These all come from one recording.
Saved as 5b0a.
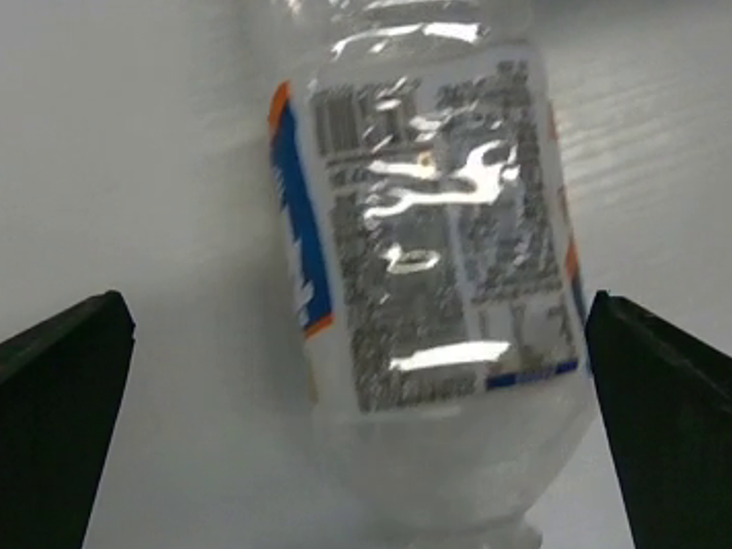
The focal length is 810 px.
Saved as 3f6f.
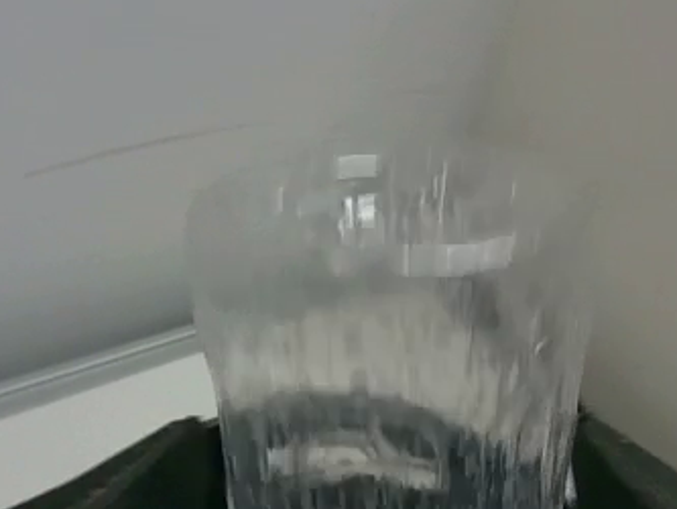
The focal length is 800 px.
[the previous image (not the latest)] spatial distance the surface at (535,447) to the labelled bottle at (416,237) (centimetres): 5.1
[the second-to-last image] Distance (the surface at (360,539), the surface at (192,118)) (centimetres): 12.3
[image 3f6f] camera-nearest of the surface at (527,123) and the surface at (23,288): surface at (23,288)
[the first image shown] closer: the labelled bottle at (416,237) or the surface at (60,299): labelled bottle at (416,237)
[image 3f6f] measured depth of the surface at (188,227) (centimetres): 61.9
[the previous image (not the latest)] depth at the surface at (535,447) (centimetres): 17.0
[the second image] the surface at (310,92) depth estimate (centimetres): 60.2
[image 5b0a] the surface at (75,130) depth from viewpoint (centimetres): 21.7
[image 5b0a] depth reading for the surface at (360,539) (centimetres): 22.3
